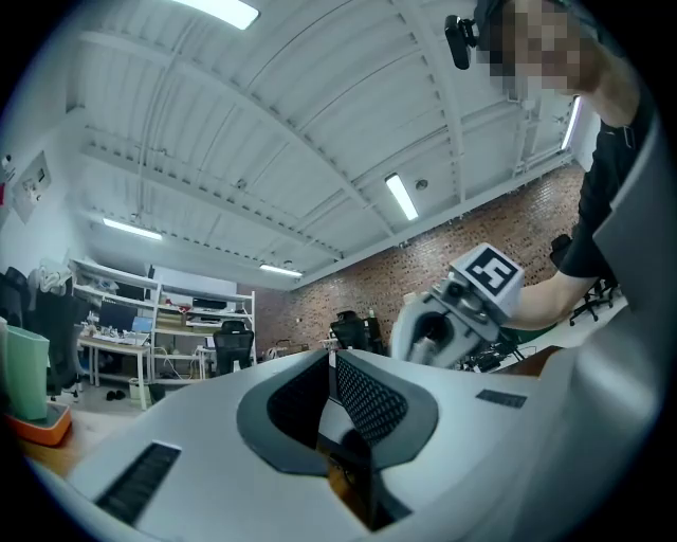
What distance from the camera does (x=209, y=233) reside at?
9.740 feet

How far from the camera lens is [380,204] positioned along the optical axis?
3.095 metres

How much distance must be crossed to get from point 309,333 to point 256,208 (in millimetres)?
3997

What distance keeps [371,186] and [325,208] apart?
959 millimetres

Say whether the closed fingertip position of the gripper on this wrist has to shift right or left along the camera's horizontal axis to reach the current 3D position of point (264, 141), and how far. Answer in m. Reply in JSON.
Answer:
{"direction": "left", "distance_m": 0.917}

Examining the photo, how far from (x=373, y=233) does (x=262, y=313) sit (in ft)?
16.158

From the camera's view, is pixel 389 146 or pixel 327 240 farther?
pixel 327 240

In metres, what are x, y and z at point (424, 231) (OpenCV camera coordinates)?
(2.142, -0.956, 3.582)

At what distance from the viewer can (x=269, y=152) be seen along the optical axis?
5.750ft

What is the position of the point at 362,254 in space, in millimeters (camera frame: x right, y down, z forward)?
(704, -441, 4462)

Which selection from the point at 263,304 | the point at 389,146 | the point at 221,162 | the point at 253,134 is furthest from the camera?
the point at 263,304

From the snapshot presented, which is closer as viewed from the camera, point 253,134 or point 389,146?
point 253,134

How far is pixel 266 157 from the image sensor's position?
1.799m

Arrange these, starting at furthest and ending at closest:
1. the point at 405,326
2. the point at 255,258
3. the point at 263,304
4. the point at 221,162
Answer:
the point at 263,304 → the point at 255,258 → the point at 221,162 → the point at 405,326

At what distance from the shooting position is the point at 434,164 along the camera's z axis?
7.339ft

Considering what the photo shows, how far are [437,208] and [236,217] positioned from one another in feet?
14.240

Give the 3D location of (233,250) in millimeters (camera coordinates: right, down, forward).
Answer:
(-2736, -522, 3758)

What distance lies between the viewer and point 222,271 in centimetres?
416.7

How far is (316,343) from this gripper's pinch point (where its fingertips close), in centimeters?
512.1

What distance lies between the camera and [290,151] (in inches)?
71.42

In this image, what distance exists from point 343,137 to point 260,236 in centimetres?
271.5

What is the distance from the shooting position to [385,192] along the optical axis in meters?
2.789

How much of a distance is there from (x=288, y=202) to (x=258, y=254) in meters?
2.122

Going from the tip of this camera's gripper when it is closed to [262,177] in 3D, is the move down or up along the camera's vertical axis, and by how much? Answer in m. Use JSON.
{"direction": "up", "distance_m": 1.462}

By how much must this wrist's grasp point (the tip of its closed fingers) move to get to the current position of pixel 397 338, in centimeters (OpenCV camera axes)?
(5.9, 2.3, 5.5)

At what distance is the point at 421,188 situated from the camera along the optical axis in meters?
2.290
